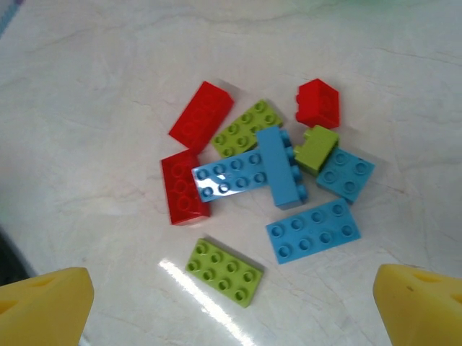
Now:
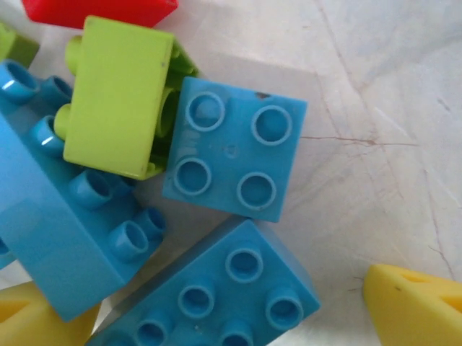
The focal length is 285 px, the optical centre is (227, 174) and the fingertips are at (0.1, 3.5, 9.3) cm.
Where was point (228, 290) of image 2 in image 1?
[329, 216]
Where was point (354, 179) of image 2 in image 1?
[391, 204]
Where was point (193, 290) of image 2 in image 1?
[316, 212]
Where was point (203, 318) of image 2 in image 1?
[316, 225]
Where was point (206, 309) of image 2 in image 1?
[319, 221]
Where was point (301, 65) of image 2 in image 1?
[379, 156]
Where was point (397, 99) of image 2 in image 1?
[417, 178]
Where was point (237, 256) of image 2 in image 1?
[336, 205]
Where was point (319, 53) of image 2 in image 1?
[388, 154]
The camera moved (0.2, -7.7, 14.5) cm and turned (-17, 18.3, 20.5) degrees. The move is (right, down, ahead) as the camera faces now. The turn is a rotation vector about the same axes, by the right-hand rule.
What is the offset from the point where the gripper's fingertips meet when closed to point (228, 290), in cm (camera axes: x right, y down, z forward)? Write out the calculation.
Match in image 1: (329, 216)
Lens distortion: small
With the camera's turn undone = (329, 216) rotated by (17, -18.3, -20.5) degrees = (229, 111)
Disparity in y = 111 - 290 = -179 px
Pixels from centre = 111 - 174 = -63 px
Depth = (focal length × move down - pixels from centre × move ahead) / disparity = (285 × (-7.7) - (-63) × 14.5) / (-179) = (-2194.5 - (-913.5)) / (-179) = -1281 / (-179) = 7.2 cm
Right of the camera = (x - centre x) × depth / focal length = (228 - 227) × 7.2 / 285 = 0.0 cm
Down from the camera = (y - centre y) × depth / focal length = (290 - 174) × 7.2 / 285 = 2.9 cm
Offset = (right, down, depth) - fingertips = (0.0, 2.9, 7.2) - (0.1, 3.5, 9.3) = (-0.1, -0.6, -2.1) cm
Between the fingers? maybe
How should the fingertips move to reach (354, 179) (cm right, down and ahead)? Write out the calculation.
Match in image 1: (391, 204)
Lens distortion: small
With the camera's turn undone = (391, 204) rotated by (17, -18.3, -20.5) degrees = (276, 81)
Disparity in y = 81 - 179 = -98 px
Pixels from centre = 81 - 174 = -93 px
Depth = (focal length × move down - pixels from centre × move ahead) / disparity = (285 × (-7.7) - (-93) × 14.5) / (-98) = (-2194.5 - (-1348.5)) / (-98) = -846 / (-98) = 8.6 cm
Right of the camera = (x - centre x) × depth / focal length = (354 - 227) × 8.6 / 285 = 3.8 cm
Down from the camera = (y - centre y) × depth / focal length = (179 - 174) × 8.6 / 285 = 0.2 cm
Offset = (right, down, depth) - fingertips = (3.8, 0.2, 8.6) - (0.1, 3.5, 9.3) = (3.7, -3.3, -0.7) cm
Between the fingers? no
